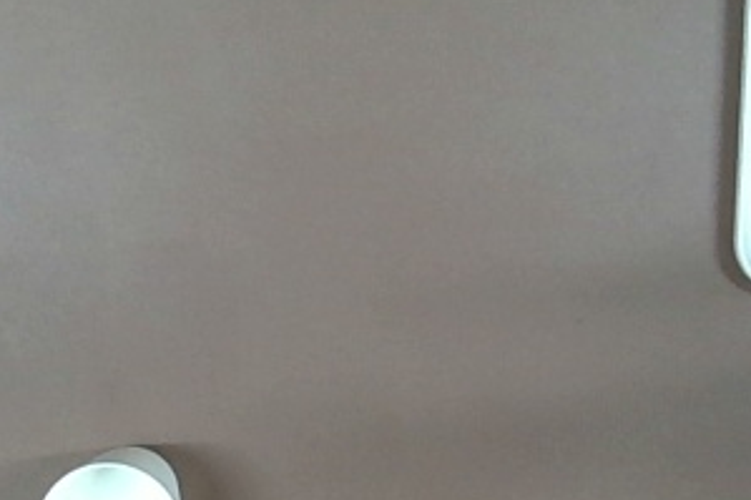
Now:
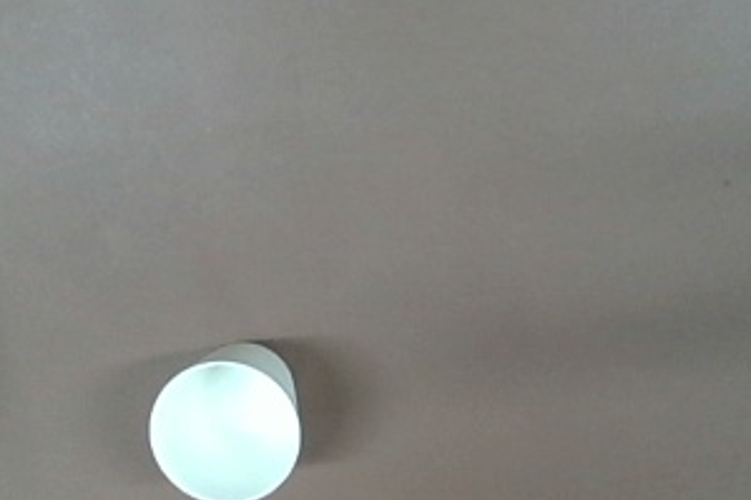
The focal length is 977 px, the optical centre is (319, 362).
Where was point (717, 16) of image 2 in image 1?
[571, 175]
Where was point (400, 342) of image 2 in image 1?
[281, 452]
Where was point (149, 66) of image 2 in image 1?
[58, 183]
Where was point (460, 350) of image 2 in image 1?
[337, 462]
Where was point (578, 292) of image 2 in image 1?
[447, 412]
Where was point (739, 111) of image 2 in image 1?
[590, 258]
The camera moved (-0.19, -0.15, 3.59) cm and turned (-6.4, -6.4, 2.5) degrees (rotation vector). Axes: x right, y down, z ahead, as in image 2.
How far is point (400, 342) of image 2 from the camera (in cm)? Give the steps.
Match in image 1: (281, 452)
Lens distortion: small
Without the rotation = (281, 452) rotated by (6.4, 6.4, -2.5) degrees = (392, 342)
Shift in x = 392 - 400 = -8 px, too small to triangulate
Estimated depth ≈ 56.1 cm
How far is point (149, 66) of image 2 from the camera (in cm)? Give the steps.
Match in image 1: (58, 183)
Lens distortion: small
Without the rotation = (58, 183) rotated by (6.4, 6.4, -2.5) degrees = (157, 82)
Shift in y = 82 - 66 = 16 px
Pixels from centre = 82 - 362 = -280 px
Depth = (focal length * move down - pixels from centre * move ahead) / shift = (977 * (-0.15) - (-280) * 3.59) / 16 = (-146.55 - (-1005.2)) / 16 = 858.65 / 16 = 53.7 cm
